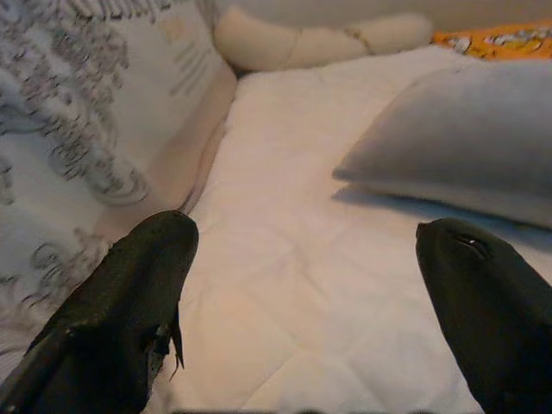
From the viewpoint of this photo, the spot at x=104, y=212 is 35.0 cm away.
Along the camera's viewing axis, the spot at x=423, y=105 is 39.8 cm out.
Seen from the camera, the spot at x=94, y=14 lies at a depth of 43.7 cm.
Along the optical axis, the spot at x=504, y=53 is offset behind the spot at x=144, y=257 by 88.0 cm.
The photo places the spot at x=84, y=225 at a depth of 31.3 cm.
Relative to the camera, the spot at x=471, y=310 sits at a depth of 7.6 cm.
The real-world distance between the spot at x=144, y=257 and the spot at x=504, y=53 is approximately 117.2 cm.
